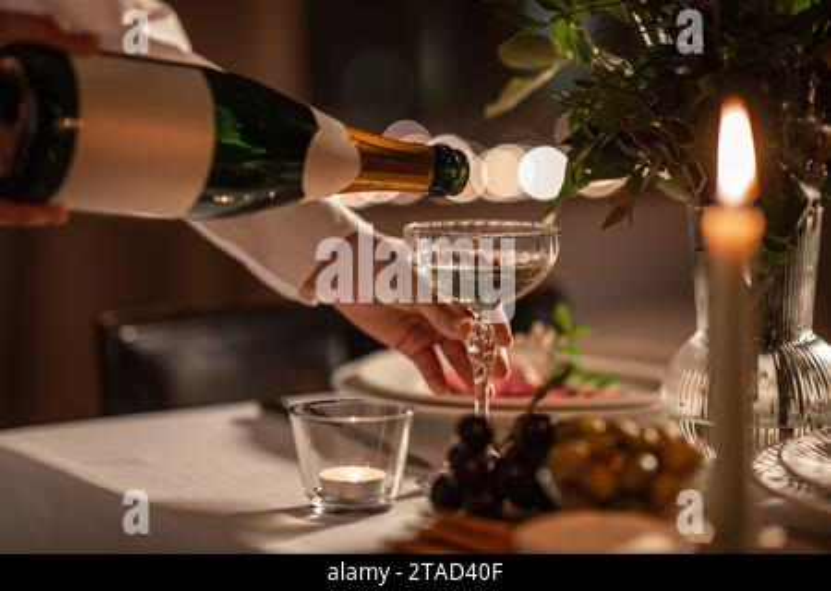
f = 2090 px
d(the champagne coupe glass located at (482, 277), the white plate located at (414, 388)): 0.4 m
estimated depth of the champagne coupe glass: 1.3 m
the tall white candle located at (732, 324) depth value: 1.0 m
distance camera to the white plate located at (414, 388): 1.7 m
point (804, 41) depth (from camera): 1.3 m
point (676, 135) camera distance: 1.3 m
